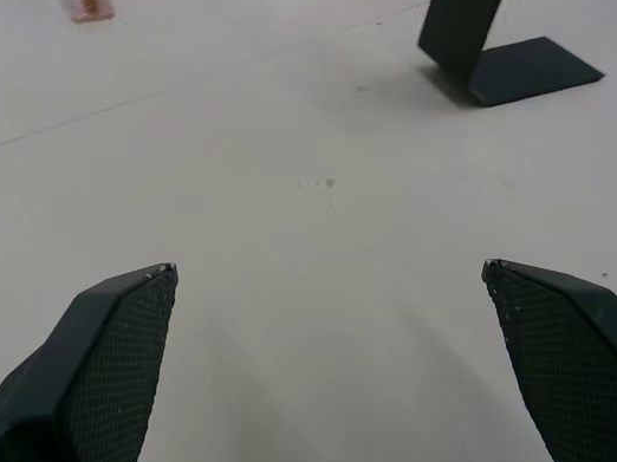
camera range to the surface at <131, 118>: 25.5 centimetres
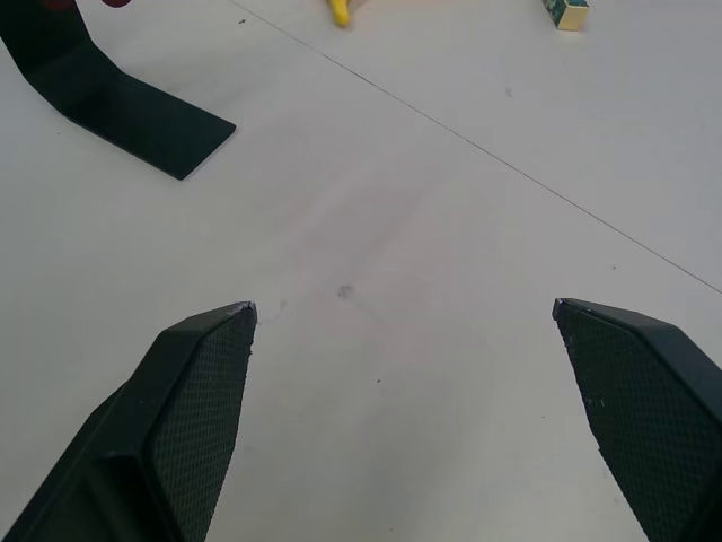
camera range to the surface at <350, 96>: 31.0 centimetres
